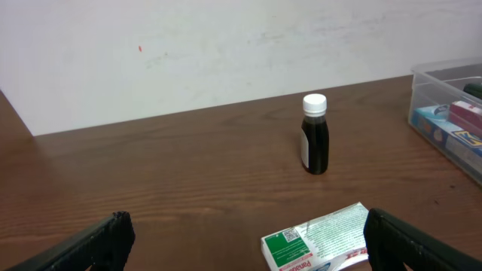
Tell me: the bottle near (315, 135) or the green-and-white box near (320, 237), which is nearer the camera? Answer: green-and-white box
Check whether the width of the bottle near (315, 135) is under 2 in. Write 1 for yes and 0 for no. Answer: 1
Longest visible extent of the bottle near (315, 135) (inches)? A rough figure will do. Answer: 5
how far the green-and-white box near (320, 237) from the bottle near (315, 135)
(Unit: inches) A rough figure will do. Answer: 5
